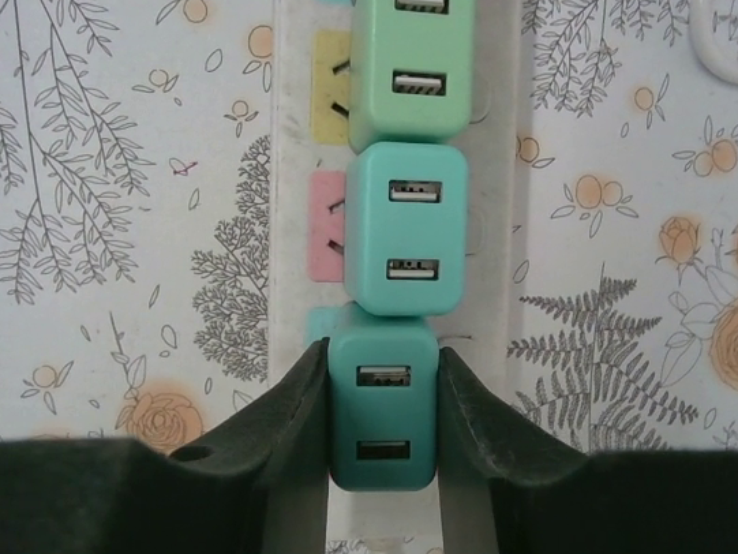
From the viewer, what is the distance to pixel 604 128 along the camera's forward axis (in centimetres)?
20.6

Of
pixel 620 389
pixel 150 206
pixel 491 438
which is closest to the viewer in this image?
pixel 491 438

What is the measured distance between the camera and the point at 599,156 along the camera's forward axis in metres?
0.206

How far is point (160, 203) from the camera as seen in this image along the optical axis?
0.623 feet

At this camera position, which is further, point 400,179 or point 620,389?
point 620,389

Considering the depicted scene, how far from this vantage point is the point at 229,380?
0.644 ft

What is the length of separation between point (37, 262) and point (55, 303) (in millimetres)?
15

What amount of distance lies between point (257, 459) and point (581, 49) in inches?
7.78

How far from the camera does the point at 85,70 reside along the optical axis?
185 millimetres

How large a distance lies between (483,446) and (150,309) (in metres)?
0.149

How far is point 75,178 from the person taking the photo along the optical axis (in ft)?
0.612

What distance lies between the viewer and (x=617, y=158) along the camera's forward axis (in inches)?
8.15

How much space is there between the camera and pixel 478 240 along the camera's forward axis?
0.186 metres

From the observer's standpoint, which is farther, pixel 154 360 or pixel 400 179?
pixel 154 360

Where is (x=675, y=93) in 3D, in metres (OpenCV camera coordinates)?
(0.122, -0.073, 0.208)

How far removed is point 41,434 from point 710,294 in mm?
262

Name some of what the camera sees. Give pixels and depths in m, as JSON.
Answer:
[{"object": "strip", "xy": [493, 223], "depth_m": 0.187}, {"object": "green plug", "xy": [415, 52], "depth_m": 0.120}, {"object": "lighter teal plug", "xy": [407, 229], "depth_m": 0.124}]

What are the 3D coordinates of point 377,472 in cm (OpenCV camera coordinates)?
(0.2, 4.6, 12.4)
